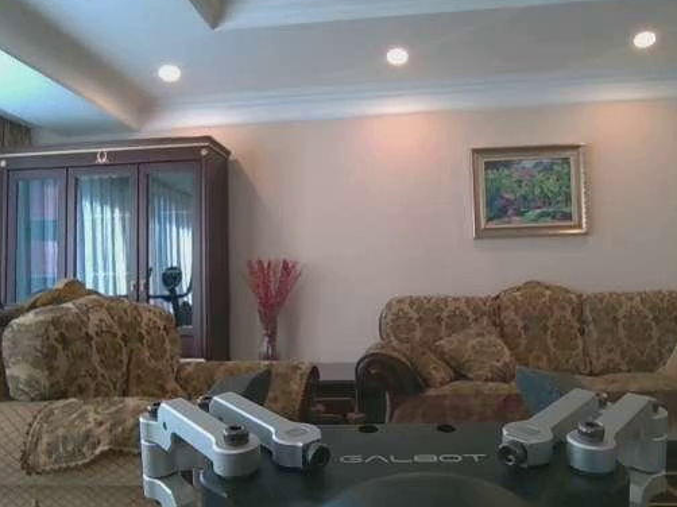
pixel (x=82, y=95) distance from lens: 349cm.
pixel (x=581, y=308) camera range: 333cm.
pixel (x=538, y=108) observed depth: 374cm.
